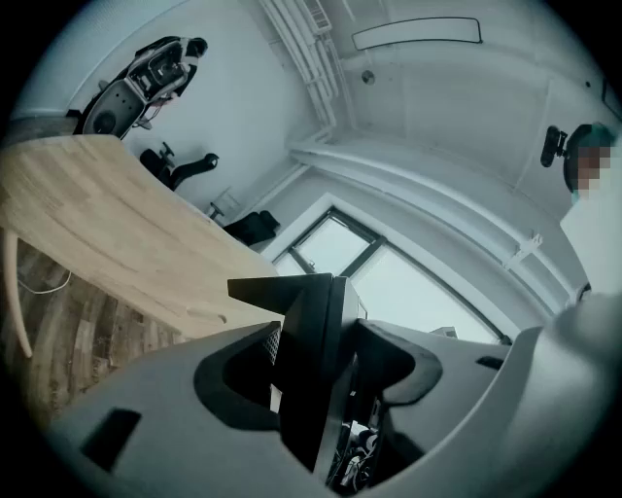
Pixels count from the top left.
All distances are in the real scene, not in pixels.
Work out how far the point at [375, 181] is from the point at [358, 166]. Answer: 31.3 cm
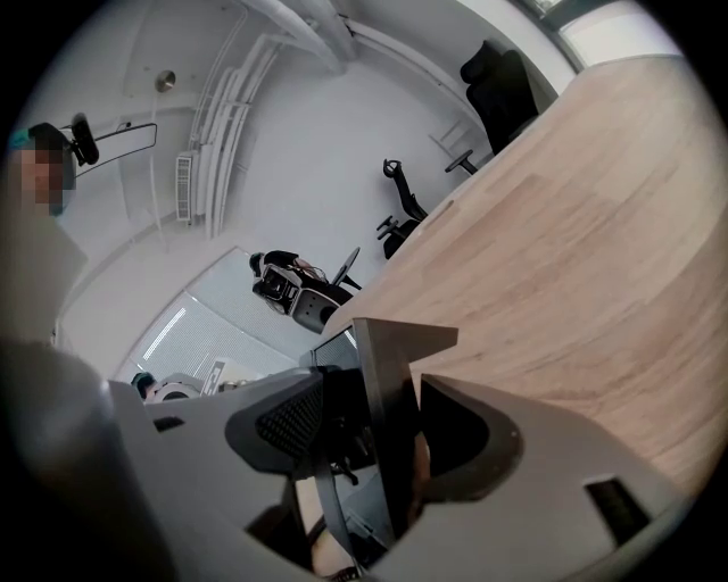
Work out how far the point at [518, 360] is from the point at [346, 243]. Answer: 239.2 cm
